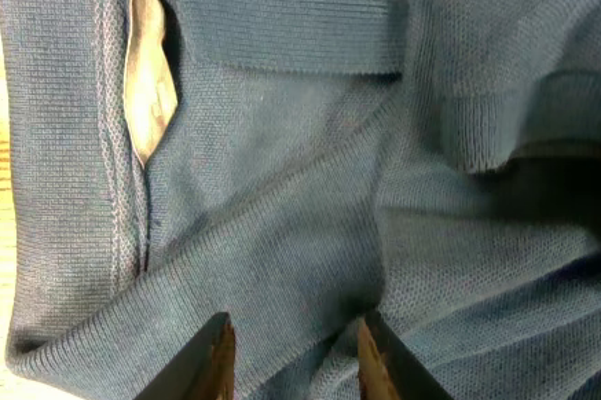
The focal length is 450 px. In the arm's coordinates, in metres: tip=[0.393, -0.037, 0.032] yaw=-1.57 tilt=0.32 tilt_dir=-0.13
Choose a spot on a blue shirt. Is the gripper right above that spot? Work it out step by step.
Blue shirt: pixel (271, 204)
Spot straight below the gripper: (293, 278)
Gap right in the picture ≈ -0.006 m
Gap up in the picture ≈ 0.021 m
Picture right, in the arm's axes = (cos(yaw), sin(yaw)) = (cos(-1.57), sin(-1.57)) = (0.001, -1.000)
Picture up, in the arm's axes = (-sin(yaw), cos(yaw)) = (1.000, 0.001)
Move = gap right * picture right + gap up * picture up = -0.006 * (0.001, -1.000) + 0.021 * (1.000, 0.001) = (0.021, 0.006) m
Goal = tip + move = (0.393, -0.037) + (0.021, 0.006) = (0.414, -0.031) m
Length of the move = sqrt(0.021^2 + 0.006^2) = 0.022 m
Lined up (within 0.02 m)? 0.022 >= 0.02, so no
